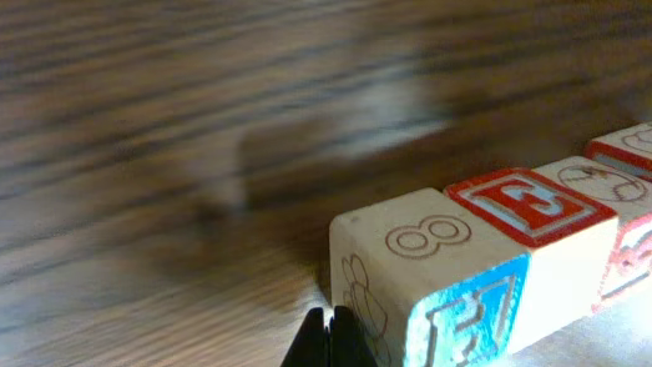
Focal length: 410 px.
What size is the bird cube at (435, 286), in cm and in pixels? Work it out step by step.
Physical span ≈ 4.2 cm
Opposite edges: (380, 204), (488, 363)
Span in pixels = sqrt((488 - 380)^2 + (363 - 204)^2) = 192 px
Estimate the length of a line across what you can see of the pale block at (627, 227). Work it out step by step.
Physical span ≈ 3.4 cm
Opposite edges: (601, 164), (648, 276)
Span in pixels = sqrt((648 - 601)^2 + (276 - 164)^2) = 121 px
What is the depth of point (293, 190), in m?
0.09
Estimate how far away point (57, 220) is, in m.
0.07
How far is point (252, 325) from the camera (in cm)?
9.7
